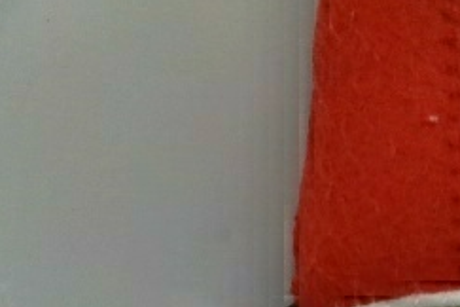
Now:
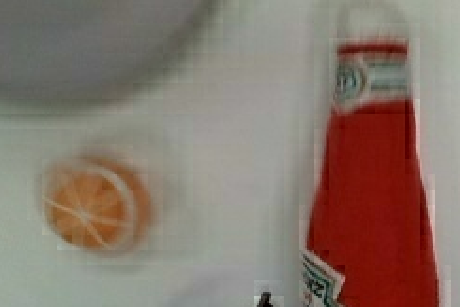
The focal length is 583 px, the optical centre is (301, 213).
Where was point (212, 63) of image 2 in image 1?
out of view
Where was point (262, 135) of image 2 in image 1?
out of view
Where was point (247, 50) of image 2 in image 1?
out of view
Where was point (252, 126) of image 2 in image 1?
out of view
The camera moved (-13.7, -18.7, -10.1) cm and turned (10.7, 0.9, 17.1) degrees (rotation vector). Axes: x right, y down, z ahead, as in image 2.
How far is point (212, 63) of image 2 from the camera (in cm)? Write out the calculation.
Same point in image 1: out of view, so can't triangulate
Depth ≈ 28.8 cm
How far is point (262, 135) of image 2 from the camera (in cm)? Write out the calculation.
Same point in image 1: out of view, so can't triangulate
Depth ≈ 29.1 cm
